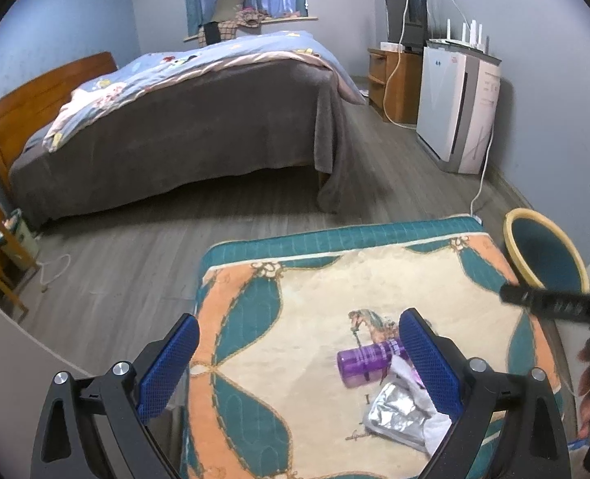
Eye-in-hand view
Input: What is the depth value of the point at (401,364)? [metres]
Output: about 0.238 m
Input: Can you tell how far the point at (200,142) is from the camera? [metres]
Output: about 0.725 m
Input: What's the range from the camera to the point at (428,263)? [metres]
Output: about 0.356 m
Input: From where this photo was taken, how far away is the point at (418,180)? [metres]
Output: about 0.940 m
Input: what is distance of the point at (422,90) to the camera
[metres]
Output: about 1.018 m
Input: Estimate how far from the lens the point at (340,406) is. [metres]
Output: about 0.233 m
